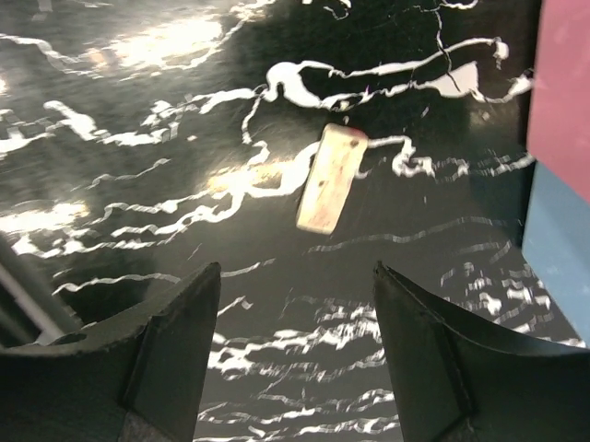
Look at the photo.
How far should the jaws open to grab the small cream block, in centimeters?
Approximately 2.0 cm
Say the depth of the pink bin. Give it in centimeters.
Approximately 13.8 cm
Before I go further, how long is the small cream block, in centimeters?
Approximately 5.6 cm
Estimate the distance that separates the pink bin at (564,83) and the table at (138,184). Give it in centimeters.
Approximately 19.7 cm
